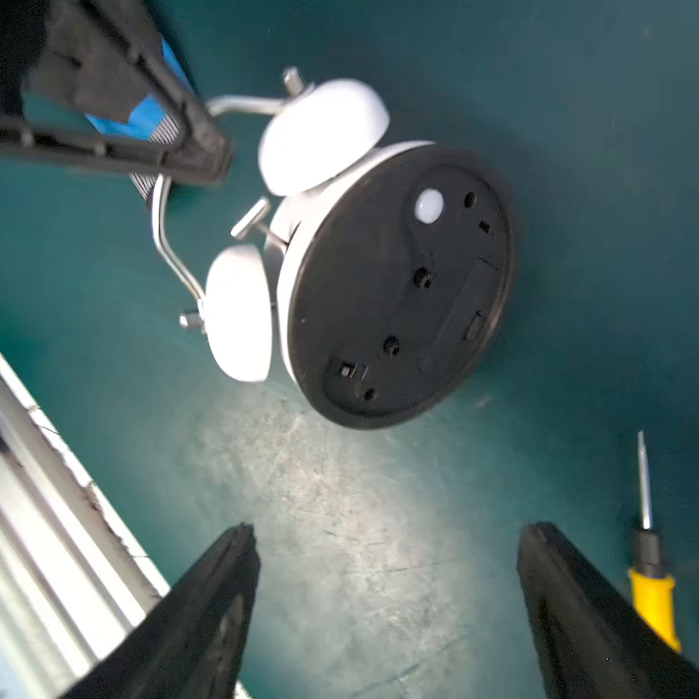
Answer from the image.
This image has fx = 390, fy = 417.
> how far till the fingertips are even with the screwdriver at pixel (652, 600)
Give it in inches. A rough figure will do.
about 2 in
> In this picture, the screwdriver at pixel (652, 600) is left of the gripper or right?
right
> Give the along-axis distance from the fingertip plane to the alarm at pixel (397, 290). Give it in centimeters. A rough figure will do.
about 9 cm
